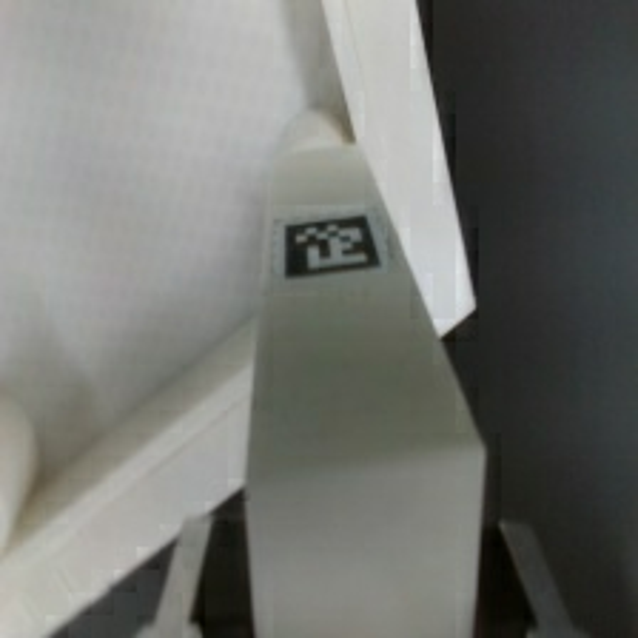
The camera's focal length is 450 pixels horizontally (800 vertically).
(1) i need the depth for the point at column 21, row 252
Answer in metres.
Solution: 0.188 metres
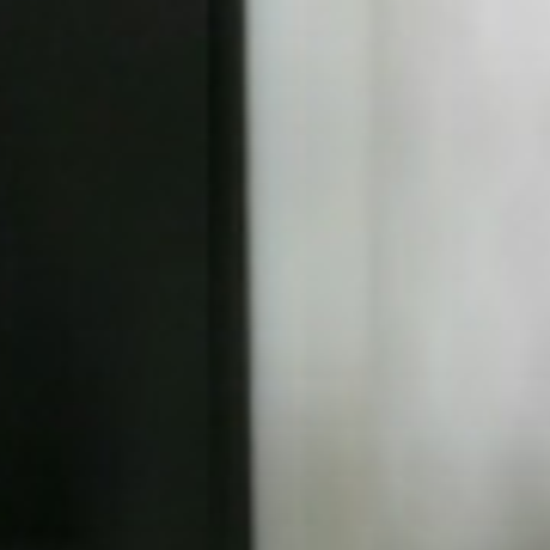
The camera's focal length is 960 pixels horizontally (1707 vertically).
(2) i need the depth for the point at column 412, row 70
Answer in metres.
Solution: 0.080 metres
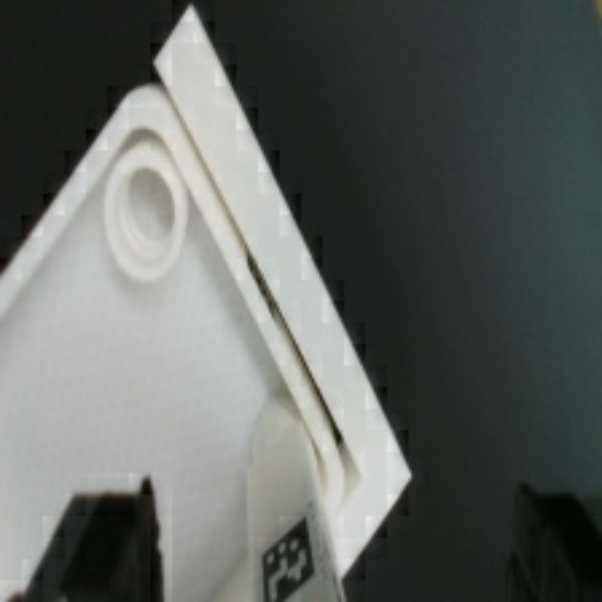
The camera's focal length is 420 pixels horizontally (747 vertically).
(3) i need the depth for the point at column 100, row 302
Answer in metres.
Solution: 0.209 metres
